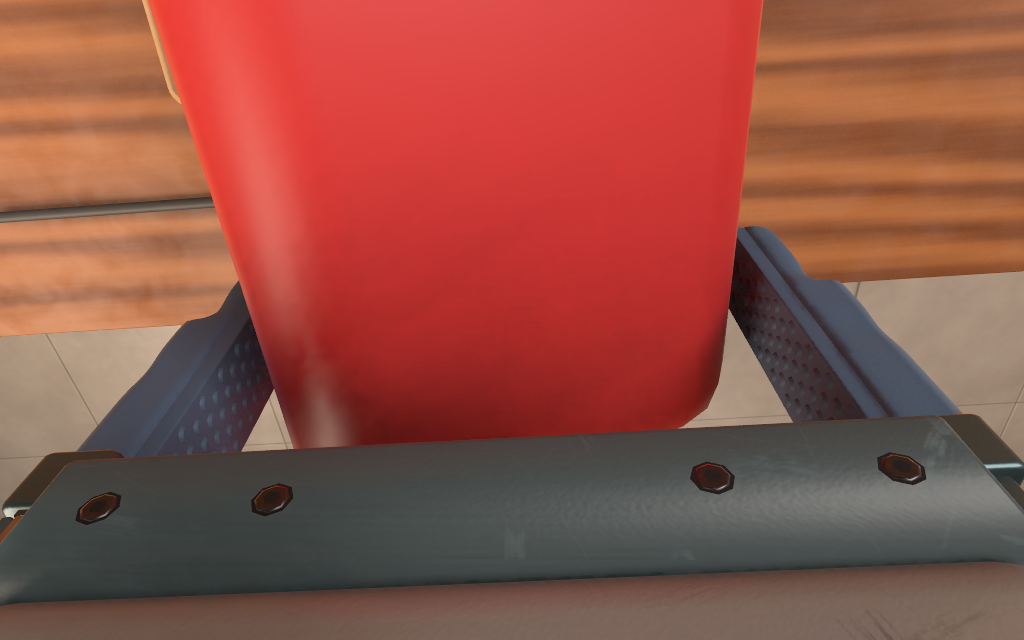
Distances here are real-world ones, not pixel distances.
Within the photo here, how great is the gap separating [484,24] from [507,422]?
0.224 feet

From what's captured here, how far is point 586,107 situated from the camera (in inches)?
3.79

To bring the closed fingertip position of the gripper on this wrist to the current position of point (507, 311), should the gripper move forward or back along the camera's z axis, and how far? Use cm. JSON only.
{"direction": "back", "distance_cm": 5.6}

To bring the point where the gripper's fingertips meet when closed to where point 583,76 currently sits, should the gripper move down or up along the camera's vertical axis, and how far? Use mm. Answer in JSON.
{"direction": "up", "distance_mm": 25}

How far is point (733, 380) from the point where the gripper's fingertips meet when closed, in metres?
1.42

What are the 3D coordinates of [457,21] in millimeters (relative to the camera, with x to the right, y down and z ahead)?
(-7, -40, 83)

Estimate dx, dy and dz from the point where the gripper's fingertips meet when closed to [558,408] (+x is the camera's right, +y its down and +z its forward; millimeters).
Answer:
(10, 29, -42)

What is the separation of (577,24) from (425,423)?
69mm

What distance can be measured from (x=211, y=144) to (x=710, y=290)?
92 mm

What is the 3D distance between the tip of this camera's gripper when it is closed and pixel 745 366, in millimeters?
1403

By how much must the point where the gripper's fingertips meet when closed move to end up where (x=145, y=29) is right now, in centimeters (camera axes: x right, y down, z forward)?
(-23.2, -17.3, 23.2)

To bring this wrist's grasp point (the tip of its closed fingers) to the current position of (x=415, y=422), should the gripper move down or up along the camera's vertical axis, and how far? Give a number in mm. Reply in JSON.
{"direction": "down", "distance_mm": 29}

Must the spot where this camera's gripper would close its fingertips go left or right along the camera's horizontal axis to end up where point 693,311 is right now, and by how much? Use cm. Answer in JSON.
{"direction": "right", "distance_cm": 3.7}

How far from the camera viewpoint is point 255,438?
5.166 ft

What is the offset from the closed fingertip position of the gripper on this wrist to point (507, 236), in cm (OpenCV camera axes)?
(0.0, -0.2, -6.3)

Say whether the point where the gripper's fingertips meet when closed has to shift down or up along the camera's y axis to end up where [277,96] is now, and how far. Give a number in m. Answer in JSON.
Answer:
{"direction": "up", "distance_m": 0.017}

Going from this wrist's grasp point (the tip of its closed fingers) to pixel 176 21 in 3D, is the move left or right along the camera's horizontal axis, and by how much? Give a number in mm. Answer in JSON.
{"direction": "left", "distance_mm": 41}

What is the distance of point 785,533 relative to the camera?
0.06 meters

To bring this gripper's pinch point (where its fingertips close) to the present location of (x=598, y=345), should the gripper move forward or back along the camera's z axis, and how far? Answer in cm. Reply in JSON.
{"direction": "back", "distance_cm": 4.5}

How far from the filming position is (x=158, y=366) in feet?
0.40
